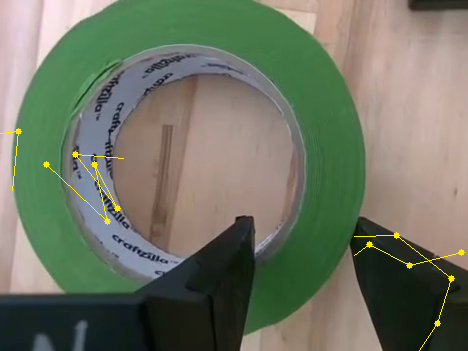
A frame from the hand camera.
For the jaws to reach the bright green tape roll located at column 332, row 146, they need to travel 0.3 in to the right, 1.2 in up and 0.1 in back.
